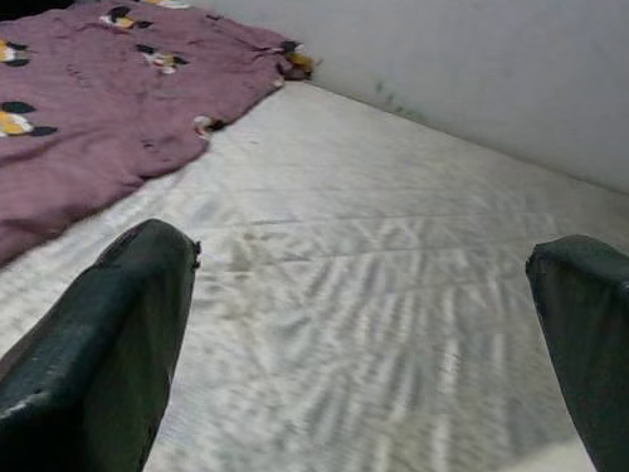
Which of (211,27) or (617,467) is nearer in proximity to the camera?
(617,467)

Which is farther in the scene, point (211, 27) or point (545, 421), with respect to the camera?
point (211, 27)

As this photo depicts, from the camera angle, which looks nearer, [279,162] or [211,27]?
[279,162]

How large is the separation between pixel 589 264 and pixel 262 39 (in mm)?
1439

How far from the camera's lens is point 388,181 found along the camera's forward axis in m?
1.046

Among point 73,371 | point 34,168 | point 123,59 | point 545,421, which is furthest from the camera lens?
point 123,59

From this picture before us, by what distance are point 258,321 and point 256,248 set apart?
0.147 m

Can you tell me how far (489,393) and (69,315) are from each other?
0.641 metres

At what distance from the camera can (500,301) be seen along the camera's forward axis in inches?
31.38

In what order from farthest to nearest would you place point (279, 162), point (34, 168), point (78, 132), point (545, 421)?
point (279, 162) > point (78, 132) > point (34, 168) > point (545, 421)

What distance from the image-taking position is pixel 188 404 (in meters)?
0.509

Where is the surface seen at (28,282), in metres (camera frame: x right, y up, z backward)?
(-0.321, -0.052, -0.584)

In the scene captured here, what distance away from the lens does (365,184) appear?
1.007 meters

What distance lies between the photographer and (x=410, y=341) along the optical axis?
668 millimetres

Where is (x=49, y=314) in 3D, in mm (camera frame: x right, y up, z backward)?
(-33, -10, -66)

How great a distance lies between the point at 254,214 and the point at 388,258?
0.223 metres

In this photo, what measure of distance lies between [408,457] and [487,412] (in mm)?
134

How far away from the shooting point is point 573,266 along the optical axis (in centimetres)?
8.4

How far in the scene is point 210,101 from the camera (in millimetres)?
1098

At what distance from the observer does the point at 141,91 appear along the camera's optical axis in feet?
3.442

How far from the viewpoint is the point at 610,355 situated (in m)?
0.074

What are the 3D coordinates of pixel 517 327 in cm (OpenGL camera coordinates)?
(29.9, -13.5, -75.3)

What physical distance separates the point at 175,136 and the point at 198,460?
0.614 meters
